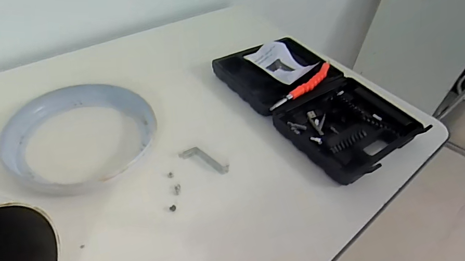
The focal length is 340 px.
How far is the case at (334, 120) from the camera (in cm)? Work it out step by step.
Opposite edges: (214, 60), (380, 166)
Actual size ≈ 35.0 cm
Size in the image = √((380 - 214)² + (166 - 60)²) = 197 px
Distance = focal length × actual size / size in the image = 340 × 35.0 / 197 = 60.4 cm
